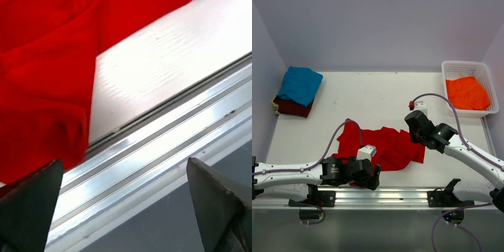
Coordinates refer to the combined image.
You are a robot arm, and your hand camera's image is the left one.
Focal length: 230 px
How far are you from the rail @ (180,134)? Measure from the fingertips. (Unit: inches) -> 4.3 inches
